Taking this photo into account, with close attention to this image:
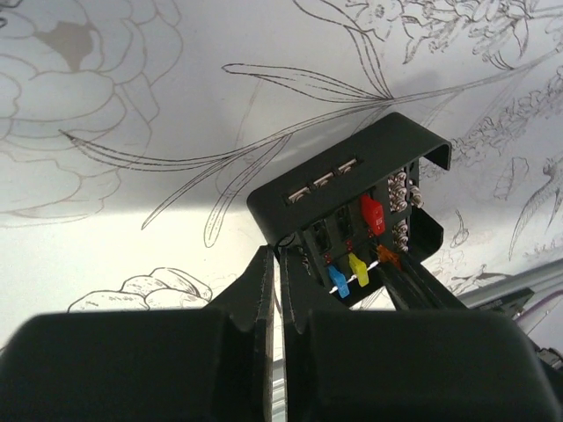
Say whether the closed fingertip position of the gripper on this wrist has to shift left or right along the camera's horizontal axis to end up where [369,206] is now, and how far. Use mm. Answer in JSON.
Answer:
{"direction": "right", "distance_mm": 45}

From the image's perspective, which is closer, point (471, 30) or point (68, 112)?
point (68, 112)

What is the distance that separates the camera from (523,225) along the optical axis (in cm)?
33.5

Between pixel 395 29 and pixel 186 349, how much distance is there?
0.487ft

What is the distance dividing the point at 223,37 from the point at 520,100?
189 millimetres

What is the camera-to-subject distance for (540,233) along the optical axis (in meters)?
0.372

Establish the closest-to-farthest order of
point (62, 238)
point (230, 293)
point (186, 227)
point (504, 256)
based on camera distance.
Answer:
point (230, 293) → point (62, 238) → point (186, 227) → point (504, 256)

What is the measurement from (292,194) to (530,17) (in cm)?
14.8

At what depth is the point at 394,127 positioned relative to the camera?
0.512 ft

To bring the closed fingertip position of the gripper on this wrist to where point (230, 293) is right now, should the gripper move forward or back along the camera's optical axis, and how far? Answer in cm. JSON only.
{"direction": "back", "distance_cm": 5.8}

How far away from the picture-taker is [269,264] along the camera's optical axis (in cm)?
12.0

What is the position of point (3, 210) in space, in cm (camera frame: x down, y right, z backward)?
(-0.1, -9.4, -11.5)

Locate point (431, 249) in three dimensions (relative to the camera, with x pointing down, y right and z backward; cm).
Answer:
(2.1, 8.4, -19.2)

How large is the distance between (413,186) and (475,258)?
21.6 cm

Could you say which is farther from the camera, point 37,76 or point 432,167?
point 432,167

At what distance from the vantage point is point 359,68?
0.142m

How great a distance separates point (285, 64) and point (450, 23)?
0.080 metres

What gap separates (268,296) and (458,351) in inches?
2.45

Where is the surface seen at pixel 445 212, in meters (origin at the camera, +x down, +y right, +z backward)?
(0.000, 0.119, -0.249)

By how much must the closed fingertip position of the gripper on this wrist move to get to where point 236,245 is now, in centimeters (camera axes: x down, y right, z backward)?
(-0.1, -1.7, -2.4)

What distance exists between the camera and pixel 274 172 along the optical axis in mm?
157

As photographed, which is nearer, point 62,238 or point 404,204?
point 62,238

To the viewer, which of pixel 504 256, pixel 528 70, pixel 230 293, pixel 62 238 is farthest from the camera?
pixel 504 256

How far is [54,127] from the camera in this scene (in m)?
0.107

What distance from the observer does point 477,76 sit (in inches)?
6.97

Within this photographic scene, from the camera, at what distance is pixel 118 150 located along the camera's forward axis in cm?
12.0

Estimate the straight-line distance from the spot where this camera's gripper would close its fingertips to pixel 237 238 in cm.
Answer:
2.7
